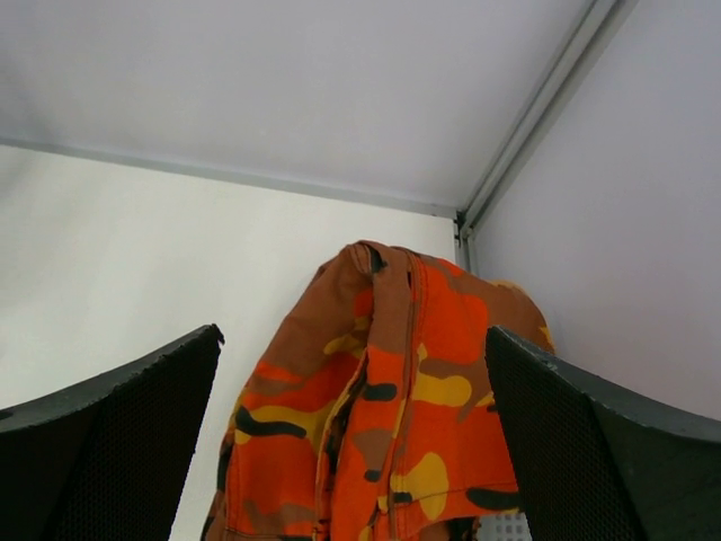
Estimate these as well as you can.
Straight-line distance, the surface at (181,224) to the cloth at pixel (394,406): 0.39 m.
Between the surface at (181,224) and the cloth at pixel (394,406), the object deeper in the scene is the surface at (181,224).
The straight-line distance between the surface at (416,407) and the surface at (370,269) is 0.12 m.
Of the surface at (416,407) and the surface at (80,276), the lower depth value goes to the surface at (416,407).
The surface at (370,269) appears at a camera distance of 0.29 m.
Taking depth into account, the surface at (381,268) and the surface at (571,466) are 0.21 m apart.
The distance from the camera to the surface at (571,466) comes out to 0.09 m.
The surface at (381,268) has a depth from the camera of 0.29 m.
